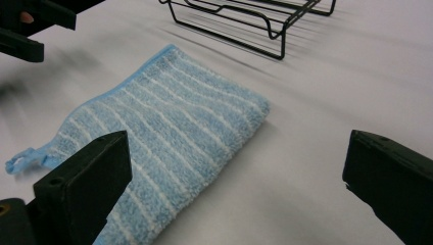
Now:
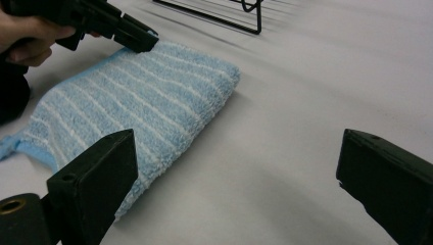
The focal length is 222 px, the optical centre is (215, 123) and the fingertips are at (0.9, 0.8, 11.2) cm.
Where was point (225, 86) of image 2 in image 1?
[256, 119]
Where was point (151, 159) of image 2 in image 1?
[180, 190]
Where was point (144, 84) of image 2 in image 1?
[172, 106]
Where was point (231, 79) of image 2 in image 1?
[262, 113]
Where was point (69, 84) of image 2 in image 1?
[98, 102]
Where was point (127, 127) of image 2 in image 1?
[154, 151]
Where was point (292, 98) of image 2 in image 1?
[318, 127]
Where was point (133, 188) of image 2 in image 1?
[160, 218]
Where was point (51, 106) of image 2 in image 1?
[81, 125]
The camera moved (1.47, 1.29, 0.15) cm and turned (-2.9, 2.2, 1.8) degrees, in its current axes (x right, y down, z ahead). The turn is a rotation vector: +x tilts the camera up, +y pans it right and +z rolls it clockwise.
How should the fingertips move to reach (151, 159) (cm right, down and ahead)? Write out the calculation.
In image 1: (180, 190)
Lens distortion: small
Corrected for the turn = (180, 190) rotated by (2.9, -2.2, -1.8) degrees = (174, 179)
Shift in x = 174 - 151 = 23 px
Pixels from centre = 174 - 215 = -41 px
Depth = (focal length * move right - pixels from centre * move ahead) / shift = (222 * 1.47 - (-41) * 0.15) / 23 = (326.34 - (-6.15)) / 23 = 332.49 / 23 = 14.5 cm
Right of the camera = (x - centre x) * depth / focal length = (151 - 215) * 14.5 / 222 = -4.2 cm
Down from the camera = (y - centre y) * depth / focal length = (159 - 123) * 14.5 / 222 = 2.4 cm
From the fingertips = (right, down, depth) - fingertips = (-4.2, 2.4, 14.5) - (0.9, 0.8, 11.2) = (-5.1, 1.6, 3.3) cm
Between the fingers? no
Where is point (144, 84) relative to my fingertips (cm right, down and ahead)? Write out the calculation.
In image 1: (172, 106)
Lens distortion: small
Corrected for the turn = (172, 106) rotated by (2.9, -2.2, -1.8) degrees = (162, 96)
Shift in x = 162 - 144 = 18 px
Pixels from centre = 162 - 215 = -53 px
Depth = (focal length * move right - pixels from centre * move ahead) / shift = (222 * 1.47 - (-53) * 0.15) / 18 = (326.34 - (-7.95)) / 18 = 334.29 / 18 = 18.6 cm
Right of the camera = (x - centre x) * depth / focal length = (144 - 215) * 18.6 / 222 = -5.9 cm
Down from the camera = (y - centre y) * depth / focal length = (84 - 123) * 18.6 / 222 = -3.3 cm
From the fingertips = (right, down, depth) - fingertips = (-5.9, -3.3, 18.6) - (0.9, 0.8, 11.2) = (-6.8, -4.1, 7.4) cm
Between the fingers? no
